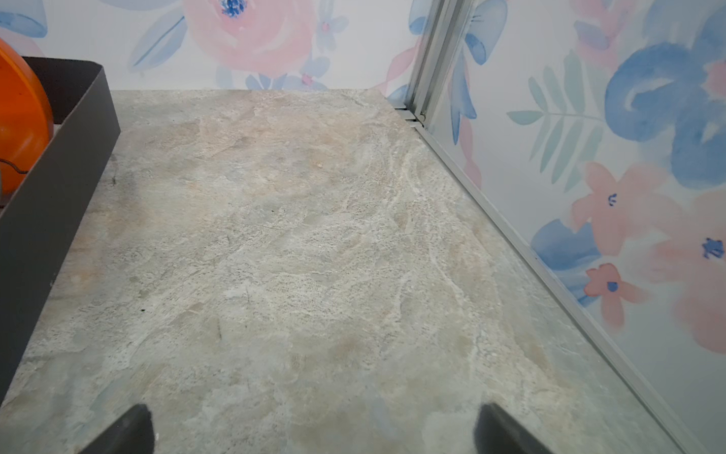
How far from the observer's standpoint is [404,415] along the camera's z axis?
0.186m

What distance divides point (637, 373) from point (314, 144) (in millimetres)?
331

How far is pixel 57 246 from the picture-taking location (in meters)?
0.167

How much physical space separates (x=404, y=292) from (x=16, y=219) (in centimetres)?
21.9

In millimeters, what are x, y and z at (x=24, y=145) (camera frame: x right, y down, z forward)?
(-235, -54, 206)

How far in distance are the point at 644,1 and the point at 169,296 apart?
38.3cm

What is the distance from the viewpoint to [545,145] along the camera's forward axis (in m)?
0.359

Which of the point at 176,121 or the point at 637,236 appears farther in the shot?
the point at 176,121

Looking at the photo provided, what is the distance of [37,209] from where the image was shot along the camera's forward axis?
150 mm

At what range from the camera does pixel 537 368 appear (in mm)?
227

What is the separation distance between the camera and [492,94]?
0.412m

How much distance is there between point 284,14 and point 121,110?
204mm

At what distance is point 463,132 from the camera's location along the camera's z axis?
0.460 metres

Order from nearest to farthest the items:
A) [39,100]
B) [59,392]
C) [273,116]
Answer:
[59,392] < [39,100] < [273,116]

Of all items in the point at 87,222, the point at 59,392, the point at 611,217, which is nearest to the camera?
the point at 59,392

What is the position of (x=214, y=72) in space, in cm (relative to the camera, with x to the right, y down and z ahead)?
(-18.0, -17.4, 39.0)

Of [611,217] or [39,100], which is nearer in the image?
[39,100]

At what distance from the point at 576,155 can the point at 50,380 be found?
0.411 m

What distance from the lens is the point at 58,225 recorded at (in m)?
0.168

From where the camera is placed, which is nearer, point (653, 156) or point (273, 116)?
point (653, 156)

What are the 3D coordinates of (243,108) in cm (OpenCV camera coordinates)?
(-13.7, -12.6, 37.3)

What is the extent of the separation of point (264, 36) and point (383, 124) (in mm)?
170

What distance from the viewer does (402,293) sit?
242mm
